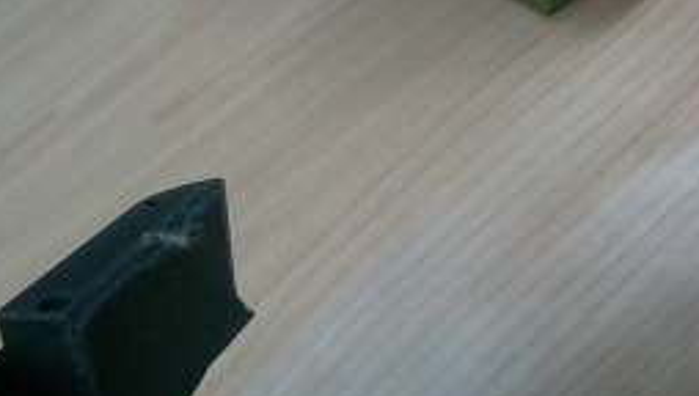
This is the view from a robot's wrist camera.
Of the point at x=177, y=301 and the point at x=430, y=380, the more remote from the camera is the point at x=430, y=380.
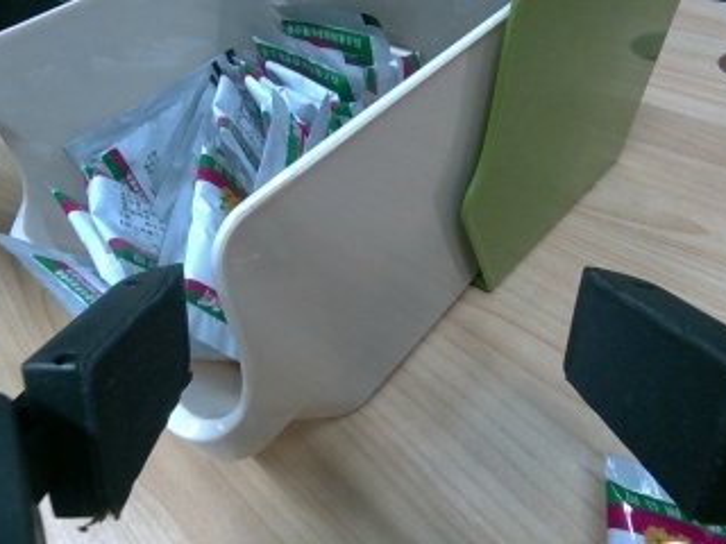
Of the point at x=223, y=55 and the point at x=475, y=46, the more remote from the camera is the point at x=223, y=55.
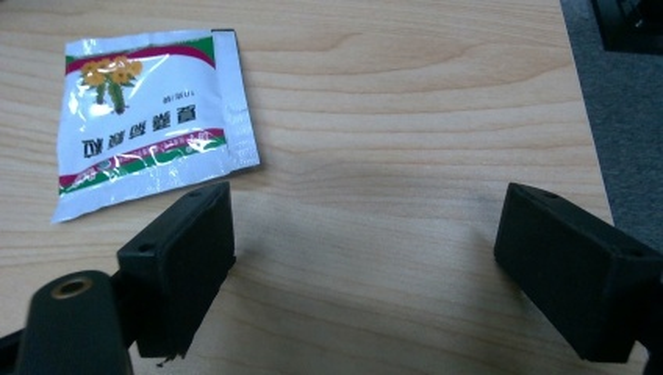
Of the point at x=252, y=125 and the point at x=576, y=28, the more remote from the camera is the point at x=576, y=28.
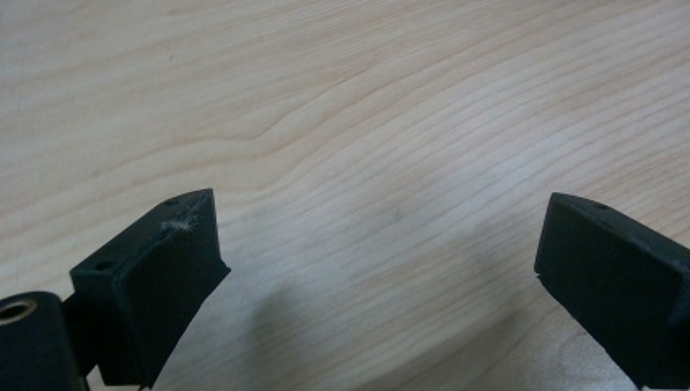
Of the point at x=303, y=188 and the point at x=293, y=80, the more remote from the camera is the point at x=293, y=80.
